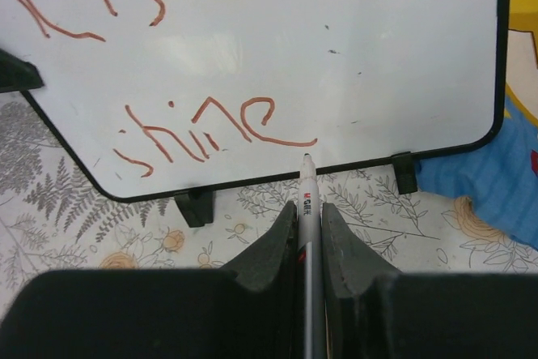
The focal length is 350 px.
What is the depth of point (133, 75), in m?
0.22
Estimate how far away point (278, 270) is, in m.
0.08
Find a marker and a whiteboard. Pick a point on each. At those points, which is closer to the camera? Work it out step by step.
Marker: pixel (314, 306), depth ≈ 9.4 cm
Whiteboard: pixel (213, 75), depth ≈ 21.3 cm
Comparison: 9.4 < 21.3
Closer: marker
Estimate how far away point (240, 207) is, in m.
0.28
